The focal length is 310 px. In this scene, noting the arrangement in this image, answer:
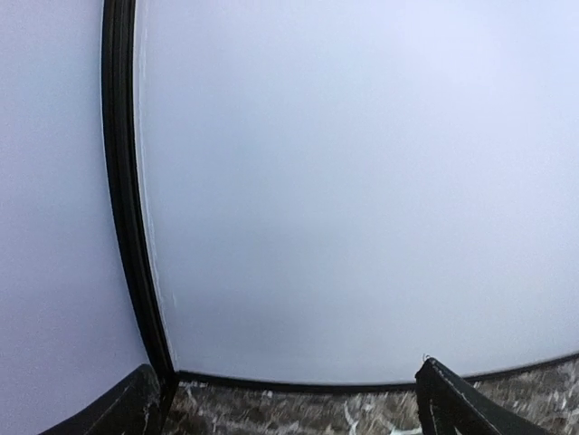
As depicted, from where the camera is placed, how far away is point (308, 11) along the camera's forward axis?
0.984ft

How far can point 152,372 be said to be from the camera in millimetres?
90

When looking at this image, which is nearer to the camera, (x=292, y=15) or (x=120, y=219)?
(x=292, y=15)

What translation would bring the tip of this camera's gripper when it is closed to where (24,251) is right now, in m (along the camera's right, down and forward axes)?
(-0.224, -0.026, 0.110)

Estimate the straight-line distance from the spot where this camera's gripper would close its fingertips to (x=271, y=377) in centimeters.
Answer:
46.1

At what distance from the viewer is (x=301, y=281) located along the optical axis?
425 millimetres

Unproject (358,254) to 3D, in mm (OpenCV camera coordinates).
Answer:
(102, 47, 405)

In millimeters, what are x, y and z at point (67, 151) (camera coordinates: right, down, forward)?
(-219, -68, 260)

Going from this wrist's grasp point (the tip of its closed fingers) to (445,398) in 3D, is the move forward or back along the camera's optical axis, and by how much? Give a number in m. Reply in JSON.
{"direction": "back", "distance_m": 0.022}

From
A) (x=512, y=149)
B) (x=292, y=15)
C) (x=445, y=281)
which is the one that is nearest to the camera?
(x=292, y=15)

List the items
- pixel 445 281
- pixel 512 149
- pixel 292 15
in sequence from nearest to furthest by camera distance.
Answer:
pixel 292 15
pixel 512 149
pixel 445 281

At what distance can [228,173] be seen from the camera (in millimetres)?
378

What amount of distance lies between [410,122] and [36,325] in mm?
452

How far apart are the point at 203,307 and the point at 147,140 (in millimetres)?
259

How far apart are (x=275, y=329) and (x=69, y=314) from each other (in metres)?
0.298

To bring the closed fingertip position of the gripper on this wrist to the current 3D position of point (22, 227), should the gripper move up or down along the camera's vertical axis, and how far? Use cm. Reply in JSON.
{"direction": "up", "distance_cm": 4.7}

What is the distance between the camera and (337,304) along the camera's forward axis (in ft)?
1.429

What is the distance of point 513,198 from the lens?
0.360m

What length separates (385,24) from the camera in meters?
0.298

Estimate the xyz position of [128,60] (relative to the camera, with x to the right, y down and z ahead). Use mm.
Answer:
(-186, -191, 310)

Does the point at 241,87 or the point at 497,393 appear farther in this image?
the point at 497,393

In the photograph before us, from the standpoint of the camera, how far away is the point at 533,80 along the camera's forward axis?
29.6 cm

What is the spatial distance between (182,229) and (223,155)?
12.0 centimetres

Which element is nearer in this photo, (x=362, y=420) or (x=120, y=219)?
(x=120, y=219)

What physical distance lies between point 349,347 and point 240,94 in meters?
0.402

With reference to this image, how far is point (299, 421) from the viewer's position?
41.4 cm

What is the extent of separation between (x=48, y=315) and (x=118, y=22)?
13.16 inches
